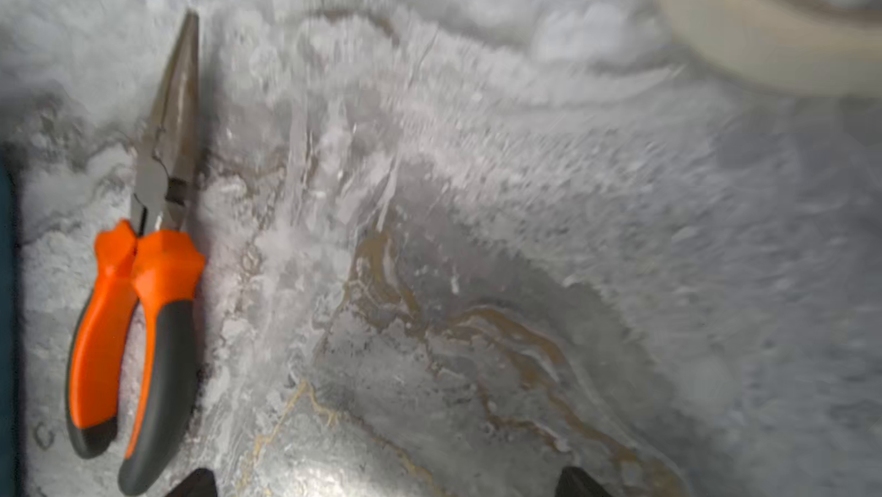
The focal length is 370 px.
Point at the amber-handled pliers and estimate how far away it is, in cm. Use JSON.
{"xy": [151, 263], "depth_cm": 12.8}
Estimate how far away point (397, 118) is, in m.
0.12
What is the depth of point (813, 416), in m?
0.09
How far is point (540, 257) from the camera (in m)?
0.11
